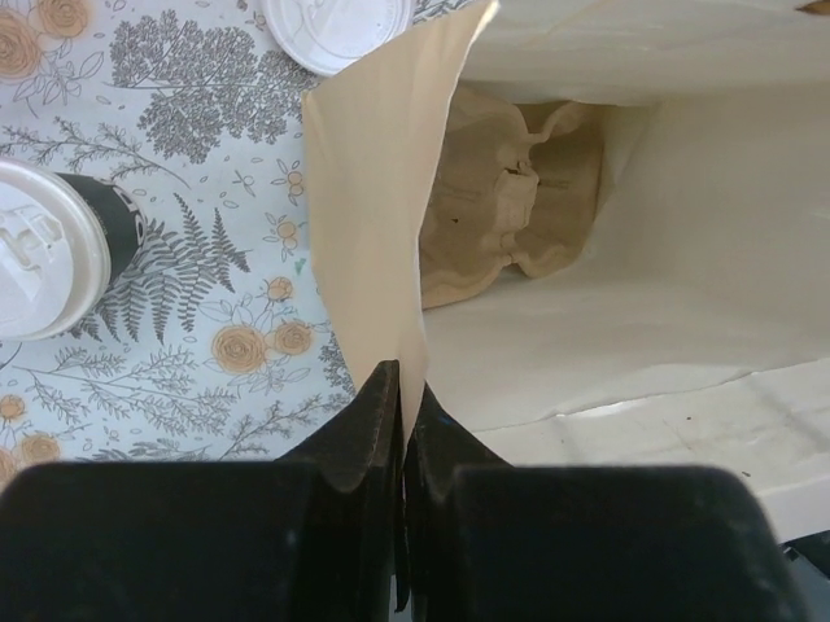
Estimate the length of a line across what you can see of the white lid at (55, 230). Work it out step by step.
Real size: about 7.7 cm
Opposite edges: (55, 175), (55, 333)
Size in pixels = 333 - 175 = 158 px
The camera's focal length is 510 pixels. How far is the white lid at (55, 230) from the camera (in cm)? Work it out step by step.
Depth = focal length * real size / size in pixels = 510 * 7.7 / 158 = 24.9 cm
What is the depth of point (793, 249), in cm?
21.8
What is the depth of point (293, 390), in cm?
40.1
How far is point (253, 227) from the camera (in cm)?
35.8
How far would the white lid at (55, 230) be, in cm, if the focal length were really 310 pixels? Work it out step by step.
Depth = focal length * real size / size in pixels = 310 * 7.7 / 158 = 15.1 cm
